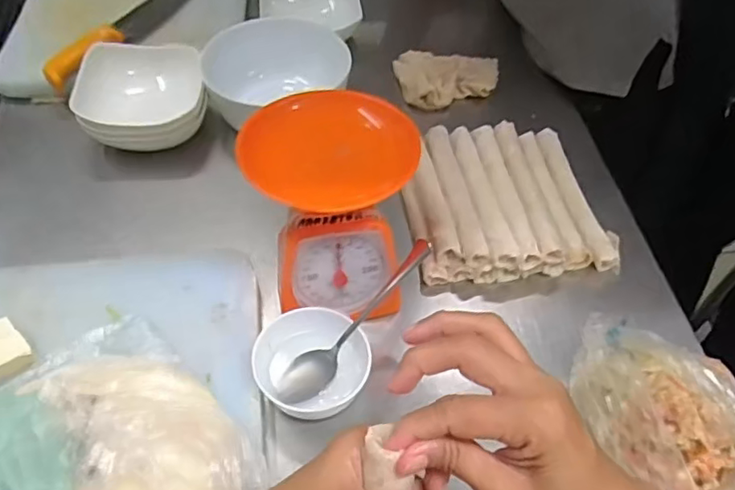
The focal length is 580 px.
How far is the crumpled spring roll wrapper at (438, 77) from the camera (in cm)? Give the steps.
Edges: (393, 71), (498, 82)
Actual size parallel to the image plane ≈ 15.0 cm
Size in pixels = √((498 - 393)² + (82 - 71)²) = 106 px
Depth = focal length · actual size / size in pixels = 580 · 15.0 / 106 = 82.1 cm
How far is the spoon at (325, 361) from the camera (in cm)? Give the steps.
Edges: (278, 399), (430, 246)
Actual size parallel to the image plane ≈ 20.0 cm
Size in pixels = √((430 - 278)² + (399 - 246)²) = 216 px
Depth = focal length · actual size / size in pixels = 580 · 20.0 / 216 = 53.7 cm
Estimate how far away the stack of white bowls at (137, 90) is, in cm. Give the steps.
Edges: (67, 102), (206, 102)
Actual size parallel to the image plane ≈ 17.4 cm
Size in pixels = 206 - 67 = 139 px
Depth = focal length · actual size / size in pixels = 580 · 17.4 / 139 = 72.6 cm
